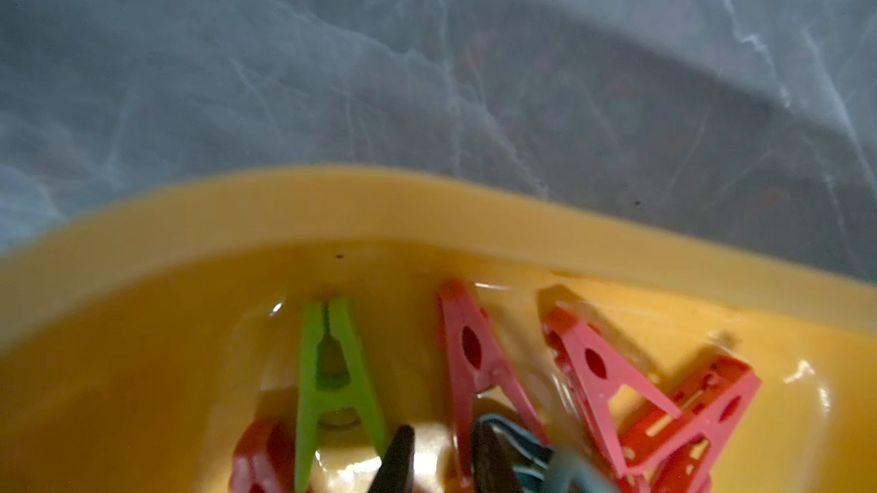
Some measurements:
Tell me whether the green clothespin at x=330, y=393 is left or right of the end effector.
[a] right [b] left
b

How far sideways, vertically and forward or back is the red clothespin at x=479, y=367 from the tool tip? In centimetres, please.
right 0.8 cm / up 2.0 cm / forward 0.7 cm

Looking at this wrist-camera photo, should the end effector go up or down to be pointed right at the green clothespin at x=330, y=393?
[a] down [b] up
b

